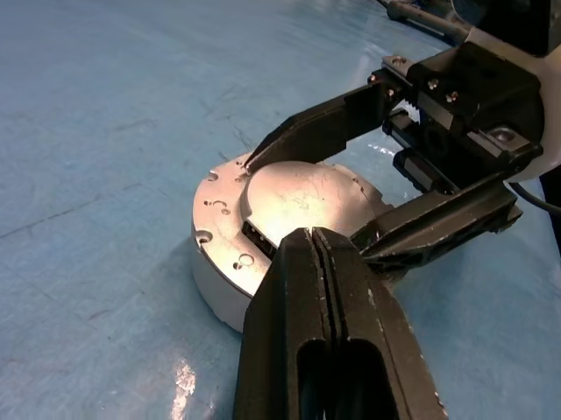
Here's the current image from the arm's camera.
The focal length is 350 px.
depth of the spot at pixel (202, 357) 12.4 centimeters.
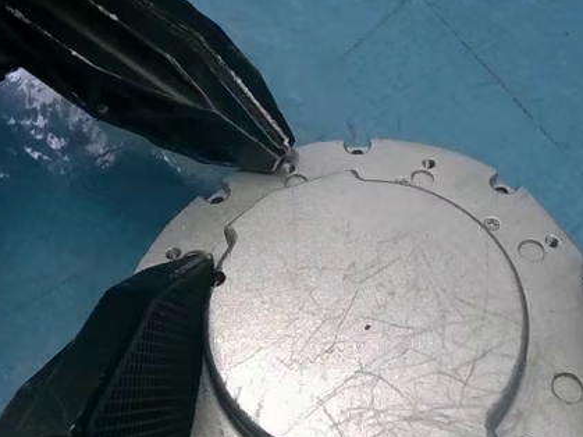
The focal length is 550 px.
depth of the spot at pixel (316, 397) 8.4 centimeters.
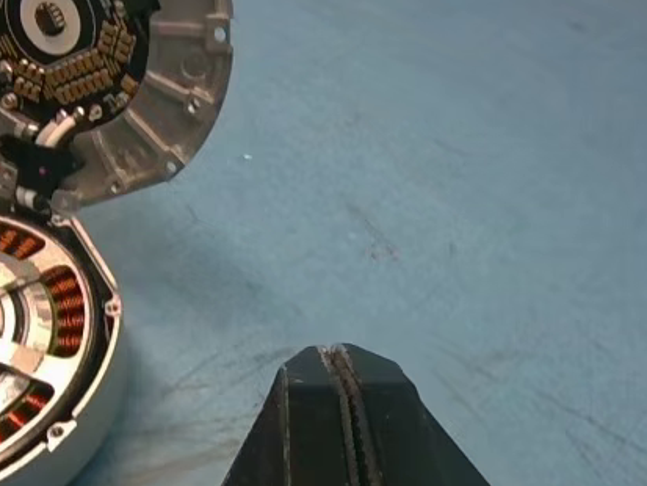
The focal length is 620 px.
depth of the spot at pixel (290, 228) 22.8 centimeters.
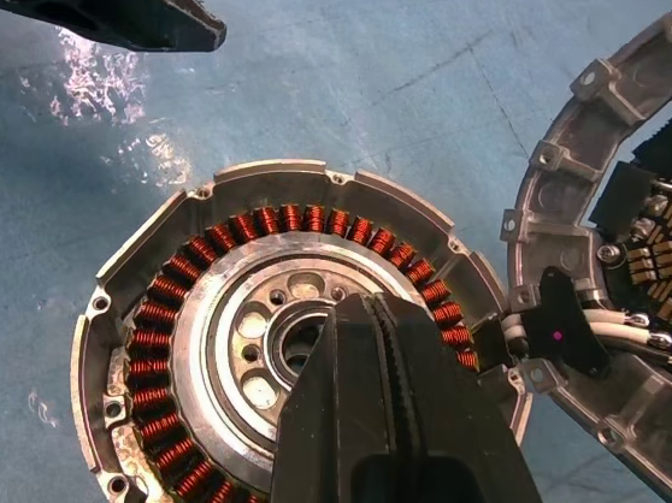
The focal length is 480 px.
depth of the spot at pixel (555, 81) 21.4 centimeters.
